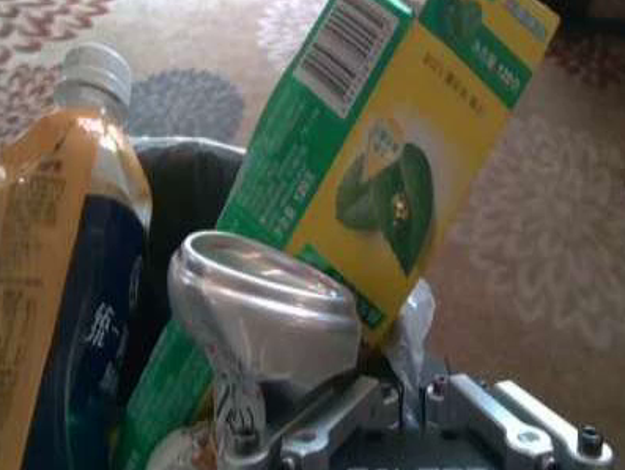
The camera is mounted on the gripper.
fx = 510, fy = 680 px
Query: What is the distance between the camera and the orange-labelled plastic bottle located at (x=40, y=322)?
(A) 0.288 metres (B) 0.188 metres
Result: B
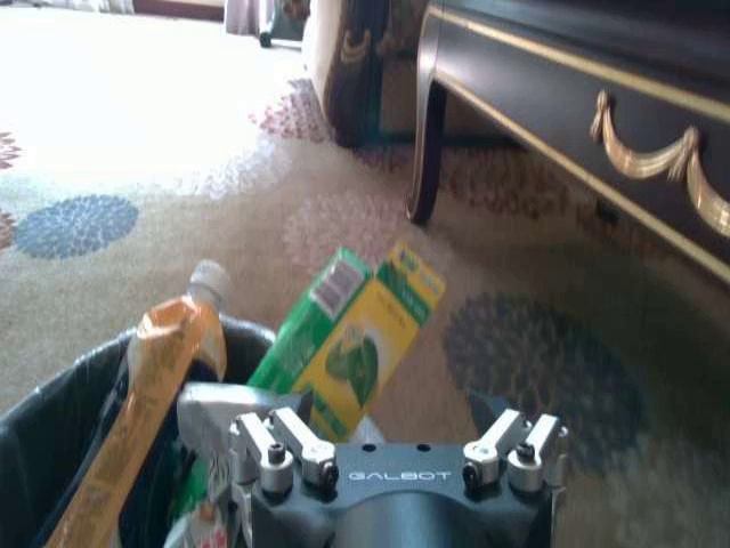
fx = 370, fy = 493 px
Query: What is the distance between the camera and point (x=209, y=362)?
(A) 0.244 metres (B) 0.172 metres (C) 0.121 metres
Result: A
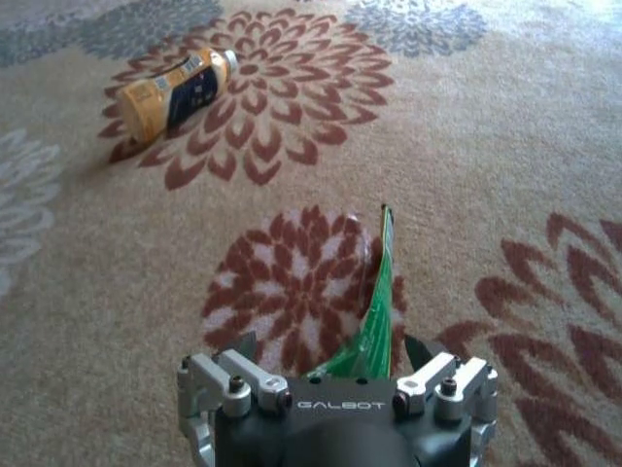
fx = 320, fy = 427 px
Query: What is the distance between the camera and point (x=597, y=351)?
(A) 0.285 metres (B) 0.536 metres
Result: A
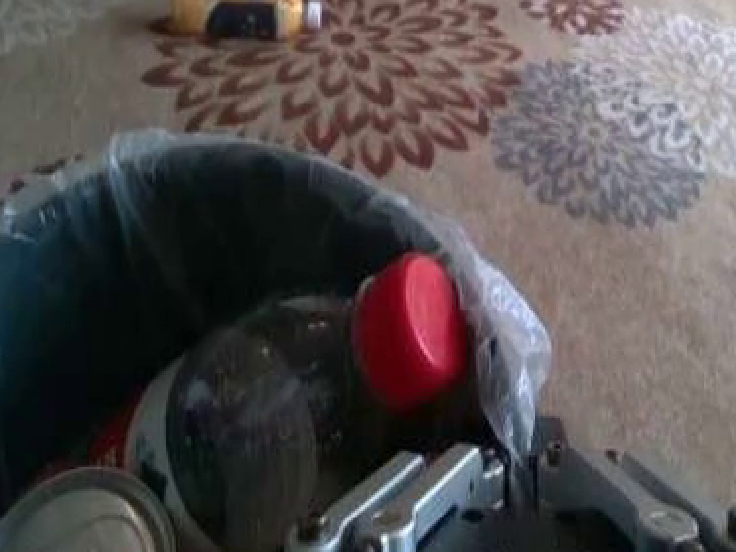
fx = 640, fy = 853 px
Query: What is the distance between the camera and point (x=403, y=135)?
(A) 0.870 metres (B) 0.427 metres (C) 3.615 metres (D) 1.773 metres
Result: A
